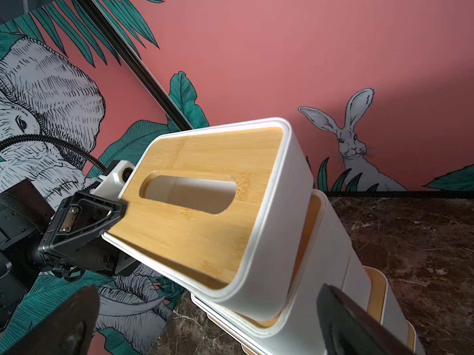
Operator: The bamboo-lidded tissue box at (213, 236): how wide? Round it.
Robot: 0.12 meters
Operator: Could you estimate how far the bamboo-lidded tissue box at (213, 236) is from the camera? Round it.
Robot: That's 0.14 meters.
